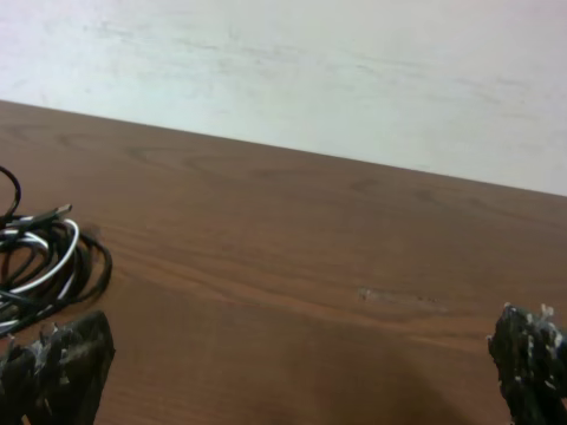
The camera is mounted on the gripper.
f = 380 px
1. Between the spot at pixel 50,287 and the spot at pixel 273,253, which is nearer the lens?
It looks like the spot at pixel 50,287 is nearer.
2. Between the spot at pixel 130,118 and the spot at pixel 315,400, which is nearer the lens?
It looks like the spot at pixel 315,400 is nearer.
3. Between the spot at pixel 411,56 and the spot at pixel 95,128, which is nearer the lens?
It looks like the spot at pixel 411,56 is nearer.
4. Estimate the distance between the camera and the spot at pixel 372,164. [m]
The camera is 0.601 m from the spot at pixel 372,164.
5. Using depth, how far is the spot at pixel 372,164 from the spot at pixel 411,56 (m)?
Roughly 0.166 m in a straight line.
